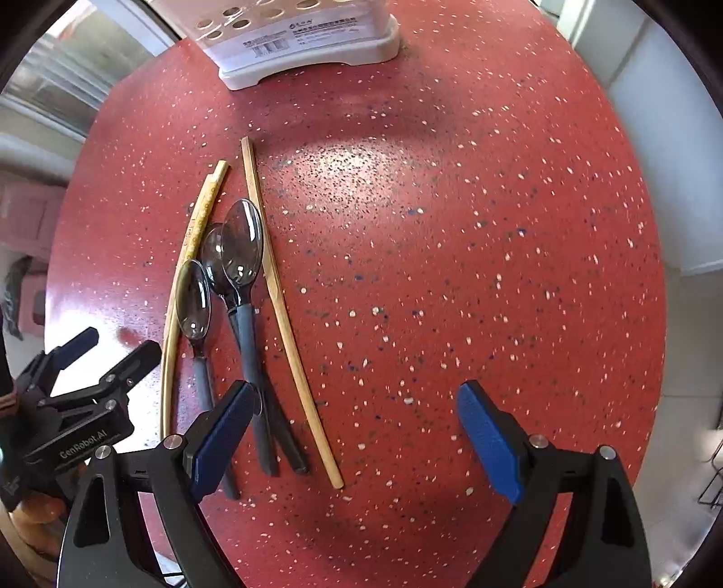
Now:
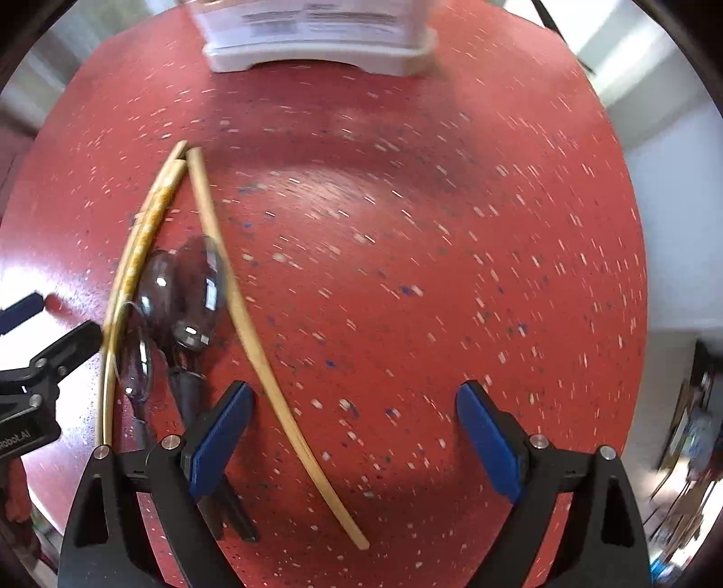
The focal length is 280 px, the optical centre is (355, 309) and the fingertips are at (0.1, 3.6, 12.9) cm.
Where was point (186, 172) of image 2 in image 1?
[230, 165]
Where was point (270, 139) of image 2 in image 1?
[290, 129]
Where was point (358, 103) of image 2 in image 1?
[350, 89]
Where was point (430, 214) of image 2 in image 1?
[420, 154]
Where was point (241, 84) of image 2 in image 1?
[256, 95]
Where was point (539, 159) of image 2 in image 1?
[511, 100]
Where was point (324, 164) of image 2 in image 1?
[333, 137]
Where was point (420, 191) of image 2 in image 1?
[410, 139]
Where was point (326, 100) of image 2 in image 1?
[326, 92]
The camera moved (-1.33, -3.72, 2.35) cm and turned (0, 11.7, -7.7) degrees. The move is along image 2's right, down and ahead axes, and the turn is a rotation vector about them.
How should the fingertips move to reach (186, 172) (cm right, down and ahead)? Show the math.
In image 1: (230, 165)
Lens distortion: too large to triangulate
Depth ≈ 11.0 cm
Right of the camera ≈ -8.6 cm
Down from the camera ≈ -7.0 cm
Offset = (right, down, depth) - fingertips = (-8.6, -7.0, 11.0) - (0.1, 3.6, 12.9) = (-8.7, -10.6, -1.9) cm
Would the fingertips close on that exact spot? no
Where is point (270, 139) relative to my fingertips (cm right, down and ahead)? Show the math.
In image 1: (290, 129)
Lens distortion: too large to triangulate
Depth ≈ 11.1 cm
Right of the camera ≈ -4.0 cm
Down from the camera ≈ -8.1 cm
Offset = (right, down, depth) - fingertips = (-4.0, -8.1, 11.1) - (0.1, 3.6, 12.9) = (-4.1, -11.7, -1.8) cm
Would the fingertips close on that exact spot? no
